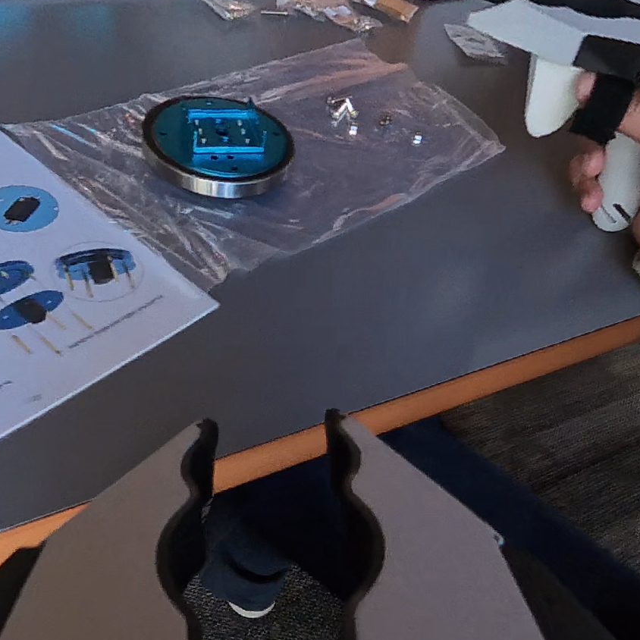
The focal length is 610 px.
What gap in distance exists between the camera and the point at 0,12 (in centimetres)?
50.5

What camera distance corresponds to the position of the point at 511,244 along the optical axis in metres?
0.42

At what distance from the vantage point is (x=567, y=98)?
1.313 ft

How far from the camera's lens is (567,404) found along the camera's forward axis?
1.45 meters

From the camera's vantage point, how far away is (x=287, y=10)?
60.4 centimetres

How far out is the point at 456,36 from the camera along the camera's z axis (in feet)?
2.11

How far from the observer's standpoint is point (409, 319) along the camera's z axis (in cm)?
35.3

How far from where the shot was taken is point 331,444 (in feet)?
0.43

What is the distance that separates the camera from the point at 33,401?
26.1 cm
